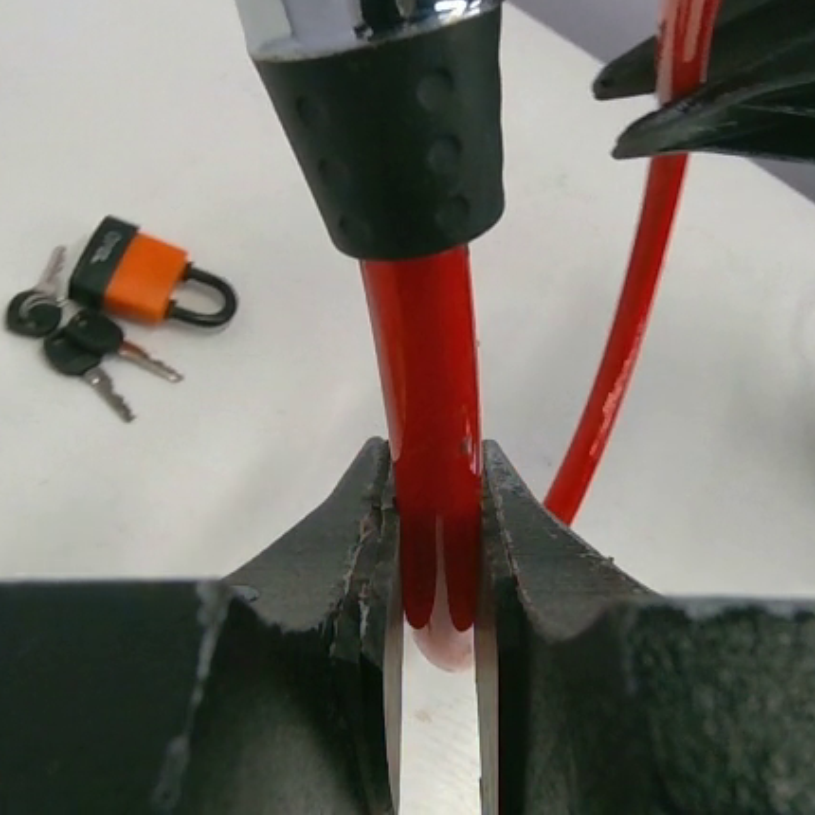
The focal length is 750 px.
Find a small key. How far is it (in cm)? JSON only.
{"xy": [90, 326], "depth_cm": 33.3}
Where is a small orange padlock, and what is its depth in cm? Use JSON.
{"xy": [127, 273], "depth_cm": 33.9}
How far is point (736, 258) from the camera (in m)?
0.558
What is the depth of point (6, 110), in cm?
38.9
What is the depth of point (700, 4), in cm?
15.4
